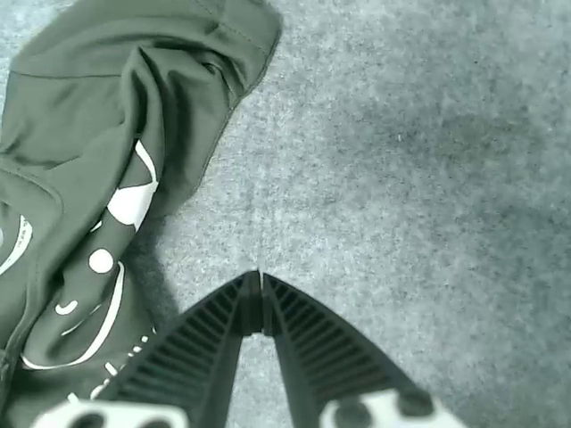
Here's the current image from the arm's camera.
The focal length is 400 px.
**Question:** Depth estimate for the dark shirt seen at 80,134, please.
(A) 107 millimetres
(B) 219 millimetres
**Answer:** (B)

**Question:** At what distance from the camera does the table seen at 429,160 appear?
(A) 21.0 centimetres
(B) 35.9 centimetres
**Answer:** (A)

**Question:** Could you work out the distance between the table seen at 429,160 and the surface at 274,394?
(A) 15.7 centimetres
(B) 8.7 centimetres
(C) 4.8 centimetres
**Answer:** (A)

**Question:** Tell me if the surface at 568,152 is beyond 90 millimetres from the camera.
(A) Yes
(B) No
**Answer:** (A)

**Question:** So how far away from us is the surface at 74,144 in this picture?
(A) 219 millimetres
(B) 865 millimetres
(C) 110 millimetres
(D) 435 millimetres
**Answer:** (A)

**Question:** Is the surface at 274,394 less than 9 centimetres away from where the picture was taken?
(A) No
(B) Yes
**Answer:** (A)

